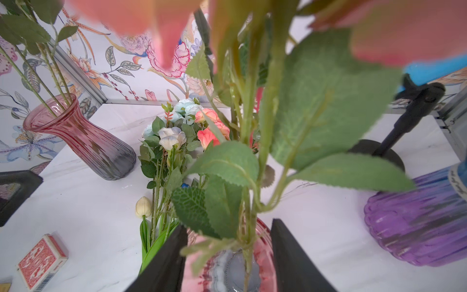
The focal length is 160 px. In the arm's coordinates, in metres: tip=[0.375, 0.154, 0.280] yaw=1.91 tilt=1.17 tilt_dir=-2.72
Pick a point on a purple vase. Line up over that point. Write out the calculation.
Purple vase: at (416, 221)
Going straight down, the gripper lands at: (256, 270)
Error right in the image ≈ 0.232 m
Error up in the image ≈ 0.044 m
Image right, in the arm's axes = (cos(yaw), sin(yaw)) = (cos(1.91), sin(1.91)) = (-0.333, 0.943)
Image up, in the arm's axes = (-sin(yaw), cos(yaw)) = (-0.943, -0.333)
Move = error right * image right + error up * image up = 0.232 * (-0.333, 0.943) + 0.044 * (-0.943, -0.333) = (-0.119, 0.204) m
Goal = tip + move = (0.375, 0.154) + (-0.119, 0.204) = (0.256, 0.358) m
Distance to move = sqrt((-0.119)^2 + 0.204^2) = 0.236 m
Lined up to begin with (within 0.02 m)? 0.236 >= 0.02, so no
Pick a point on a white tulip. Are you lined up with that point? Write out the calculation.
White tulip: at (143, 209)
Going straight down, the gripper lands at: (256, 270)
Error right in the image ≈ -0.240 m
Error up in the image ≈ 0.101 m
Image right, in the arm's axes = (cos(yaw), sin(yaw)) = (cos(1.91), sin(1.91)) = (-0.333, 0.943)
Image up, in the arm's axes = (-sin(yaw), cos(yaw)) = (-0.943, -0.333)
Move = error right * image right + error up * image up = -0.240 * (-0.333, 0.943) + 0.101 * (-0.943, -0.333) = (-0.015, -0.260) m
Goal = tip + move = (0.375, 0.154) + (-0.015, -0.260) = (0.360, -0.106) m
Distance to move = sqrt((-0.015)^2 + (-0.260)^2) = 0.260 m
Lined up (within 0.02 m)? 0.260 >= 0.02, so no
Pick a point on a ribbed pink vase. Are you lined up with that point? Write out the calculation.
Ribbed pink vase: at (104, 152)
Going straight down, the gripper lands at: (256, 270)
Error right in the image ≈ -0.355 m
Error up in the image ≈ 0.218 m
Image right, in the arm's axes = (cos(yaw), sin(yaw)) = (cos(1.91), sin(1.91)) = (-0.333, 0.943)
Image up, in the arm's axes = (-sin(yaw), cos(yaw)) = (-0.943, -0.333)
Move = error right * image right + error up * image up = -0.355 * (-0.333, 0.943) + 0.218 * (-0.943, -0.333) = (-0.087, -0.407) m
Goal = tip + move = (0.375, 0.154) + (-0.087, -0.407) = (0.288, -0.253) m
Distance to move = sqrt((-0.087)^2 + (-0.407)^2) = 0.416 m
Lined up (within 0.02 m)? 0.416 >= 0.02, so no
